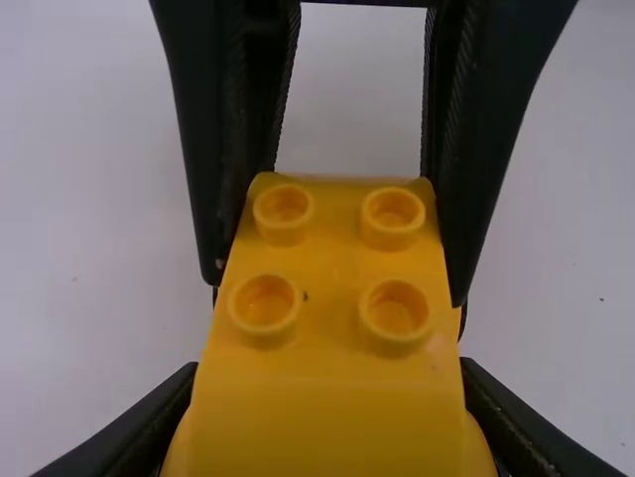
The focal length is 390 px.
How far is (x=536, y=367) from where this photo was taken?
0.108 metres

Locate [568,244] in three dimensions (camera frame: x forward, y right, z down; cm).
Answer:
(13.4, 8.4, 0.1)

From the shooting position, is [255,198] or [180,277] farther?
[180,277]

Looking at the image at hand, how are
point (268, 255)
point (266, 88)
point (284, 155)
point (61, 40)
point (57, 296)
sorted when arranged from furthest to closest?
1. point (61, 40)
2. point (284, 155)
3. point (57, 296)
4. point (266, 88)
5. point (268, 255)

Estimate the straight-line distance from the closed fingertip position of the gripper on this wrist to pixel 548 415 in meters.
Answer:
0.059

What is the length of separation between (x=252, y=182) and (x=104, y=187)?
10.6 centimetres

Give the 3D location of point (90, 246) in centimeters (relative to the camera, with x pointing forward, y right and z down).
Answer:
(13.3, -8.1, 0.2)

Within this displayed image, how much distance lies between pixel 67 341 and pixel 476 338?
0.392 ft

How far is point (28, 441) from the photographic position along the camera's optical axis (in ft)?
0.315

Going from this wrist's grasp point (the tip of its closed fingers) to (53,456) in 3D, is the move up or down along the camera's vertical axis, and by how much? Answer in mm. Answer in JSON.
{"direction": "down", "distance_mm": 18}

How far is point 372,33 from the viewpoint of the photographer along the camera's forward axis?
232mm

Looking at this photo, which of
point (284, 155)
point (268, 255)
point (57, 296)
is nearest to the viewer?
point (268, 255)

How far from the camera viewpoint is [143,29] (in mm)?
235

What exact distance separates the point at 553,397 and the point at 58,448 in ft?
0.418

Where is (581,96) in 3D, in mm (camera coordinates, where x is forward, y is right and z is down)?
(191, 127, -72)

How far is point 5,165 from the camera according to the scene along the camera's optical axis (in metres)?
0.159

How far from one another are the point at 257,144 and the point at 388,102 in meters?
0.117

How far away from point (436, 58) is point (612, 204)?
0.107m

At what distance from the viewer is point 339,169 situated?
15.7cm

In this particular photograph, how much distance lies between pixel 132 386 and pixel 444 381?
0.088 m

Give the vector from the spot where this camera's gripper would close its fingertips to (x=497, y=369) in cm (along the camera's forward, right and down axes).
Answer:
(1.3, 4.7, 0.1)

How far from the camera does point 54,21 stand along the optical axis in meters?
0.242

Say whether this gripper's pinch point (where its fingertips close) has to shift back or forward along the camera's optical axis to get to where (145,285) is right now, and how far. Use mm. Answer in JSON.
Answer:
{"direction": "forward", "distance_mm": 29}

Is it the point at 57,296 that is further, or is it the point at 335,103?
the point at 335,103

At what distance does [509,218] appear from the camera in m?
0.142

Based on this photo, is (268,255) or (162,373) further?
(162,373)

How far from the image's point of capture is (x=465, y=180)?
6.1 centimetres
